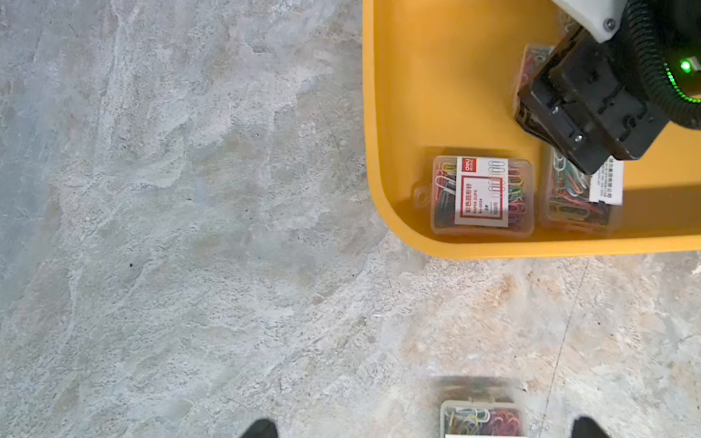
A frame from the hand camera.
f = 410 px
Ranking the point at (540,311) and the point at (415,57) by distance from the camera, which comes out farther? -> the point at (415,57)
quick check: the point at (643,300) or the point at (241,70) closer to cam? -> the point at (643,300)
